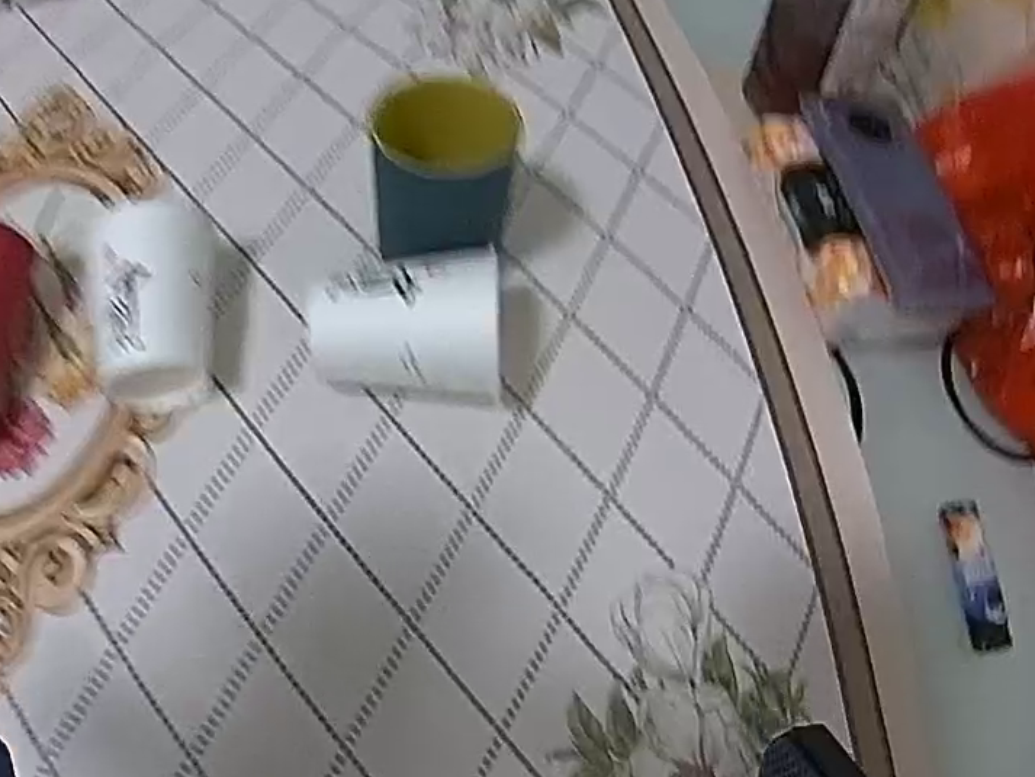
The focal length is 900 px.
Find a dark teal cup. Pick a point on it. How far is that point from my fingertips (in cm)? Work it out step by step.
Where the fingertips would meet: at (393, 721), depth ≈ 12.9 cm
Dark teal cup: at (444, 141), depth ≈ 42.9 cm
Forward = object depth - fingertip depth = 42.9 - 12.9 = 30.0 cm
Right of the fingertips ≈ 2.9 cm
Down from the fingertips ≈ -20.4 cm
Distance = √(forward² + right² + down²) = √(30.0² + 2.9² + (-20.4)²) = 36.4 cm
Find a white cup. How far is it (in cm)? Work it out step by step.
Pixel: (388, 324)
Edge pixels: (308, 329), (498, 326)
Size in pixels = √((498 - 308)² + (329 - 326)²) = 190 px
Actual size ≈ 9.1 cm
Depth = focal length × actual size / size in pixels = 900 × 9.1 / 190 = 43.1 cm
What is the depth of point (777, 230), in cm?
50.9
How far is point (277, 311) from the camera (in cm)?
48.9
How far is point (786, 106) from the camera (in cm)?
53.0
